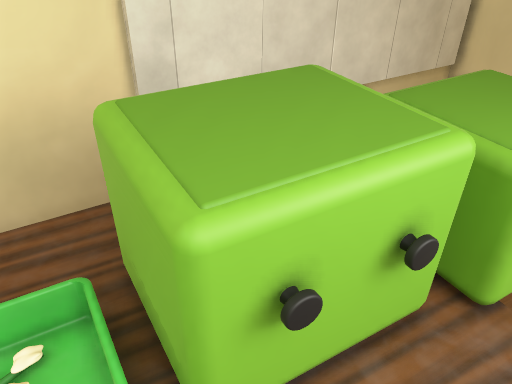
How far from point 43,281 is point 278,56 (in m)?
0.93

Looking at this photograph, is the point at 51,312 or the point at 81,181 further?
the point at 81,181

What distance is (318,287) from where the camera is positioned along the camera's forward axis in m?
0.56

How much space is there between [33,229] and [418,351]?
842 millimetres

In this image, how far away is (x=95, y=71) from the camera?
1.12 metres

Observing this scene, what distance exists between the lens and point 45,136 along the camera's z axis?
1136mm

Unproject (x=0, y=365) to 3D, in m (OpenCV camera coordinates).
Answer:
(-0.402, 0.273, 0.671)

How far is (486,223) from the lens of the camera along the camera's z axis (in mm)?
716

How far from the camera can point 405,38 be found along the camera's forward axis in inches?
62.56

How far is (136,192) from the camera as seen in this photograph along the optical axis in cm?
51.3

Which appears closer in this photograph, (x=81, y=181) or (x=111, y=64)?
(x=111, y=64)

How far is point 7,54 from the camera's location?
100.1 centimetres

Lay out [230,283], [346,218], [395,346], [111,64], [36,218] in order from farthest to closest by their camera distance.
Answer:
[36,218] > [111,64] > [395,346] > [346,218] > [230,283]

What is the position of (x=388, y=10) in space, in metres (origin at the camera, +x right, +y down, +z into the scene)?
(0.460, -0.630, 1.481)

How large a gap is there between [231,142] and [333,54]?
1030mm

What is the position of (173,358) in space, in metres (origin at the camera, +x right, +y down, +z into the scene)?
(-0.120, 0.242, 0.620)

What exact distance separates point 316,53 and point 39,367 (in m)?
1.18

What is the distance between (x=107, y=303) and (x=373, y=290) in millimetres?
483

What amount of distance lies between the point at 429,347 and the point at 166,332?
441 millimetres

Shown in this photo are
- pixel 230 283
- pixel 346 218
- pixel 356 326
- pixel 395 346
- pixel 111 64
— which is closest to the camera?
pixel 230 283

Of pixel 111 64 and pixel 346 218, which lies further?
pixel 111 64

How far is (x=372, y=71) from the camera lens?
62.43 inches

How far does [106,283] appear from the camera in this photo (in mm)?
837
